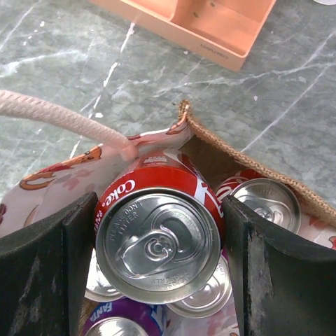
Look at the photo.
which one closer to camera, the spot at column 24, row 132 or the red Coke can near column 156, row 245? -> red Coke can near column 156, row 245
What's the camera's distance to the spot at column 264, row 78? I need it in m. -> 0.301
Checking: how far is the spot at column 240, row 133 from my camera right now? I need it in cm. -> 30.4
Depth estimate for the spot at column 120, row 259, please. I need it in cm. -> 11.8
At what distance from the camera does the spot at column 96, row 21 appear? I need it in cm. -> 31.7
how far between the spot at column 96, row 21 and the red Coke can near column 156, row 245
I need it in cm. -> 29.5
